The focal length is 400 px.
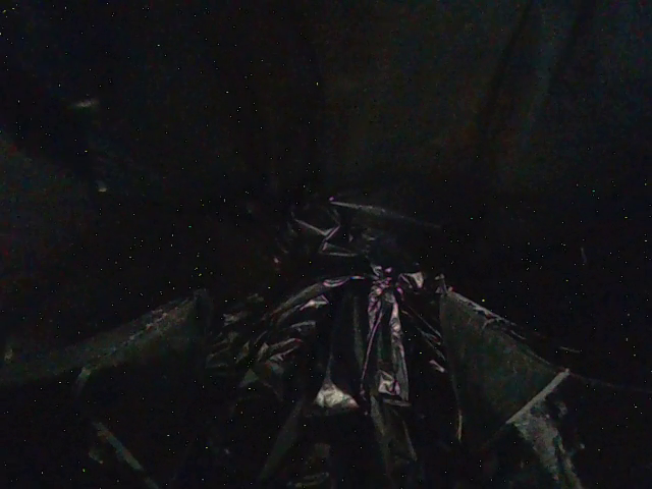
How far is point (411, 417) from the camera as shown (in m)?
0.160

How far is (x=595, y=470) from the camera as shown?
69 millimetres

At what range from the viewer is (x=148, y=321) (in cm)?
9.8

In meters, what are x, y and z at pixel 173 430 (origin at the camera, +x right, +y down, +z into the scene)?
(-0.043, 0.050, 0.109)

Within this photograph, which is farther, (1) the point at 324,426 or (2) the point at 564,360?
(1) the point at 324,426

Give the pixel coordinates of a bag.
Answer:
[362, 341]

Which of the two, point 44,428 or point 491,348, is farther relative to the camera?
point 491,348

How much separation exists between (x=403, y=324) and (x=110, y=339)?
121 mm

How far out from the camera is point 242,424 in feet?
0.558

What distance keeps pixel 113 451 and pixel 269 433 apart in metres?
0.093

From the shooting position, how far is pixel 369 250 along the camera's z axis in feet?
0.586

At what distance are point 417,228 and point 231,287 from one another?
0.091m

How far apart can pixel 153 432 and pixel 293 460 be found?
0.201 feet

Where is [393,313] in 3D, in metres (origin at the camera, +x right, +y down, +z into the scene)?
(0.029, 0.028, 0.172)

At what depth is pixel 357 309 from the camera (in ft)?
0.581

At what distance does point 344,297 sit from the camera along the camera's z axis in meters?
0.180

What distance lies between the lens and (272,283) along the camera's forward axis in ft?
0.622

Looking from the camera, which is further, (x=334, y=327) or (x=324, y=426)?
(x=334, y=327)
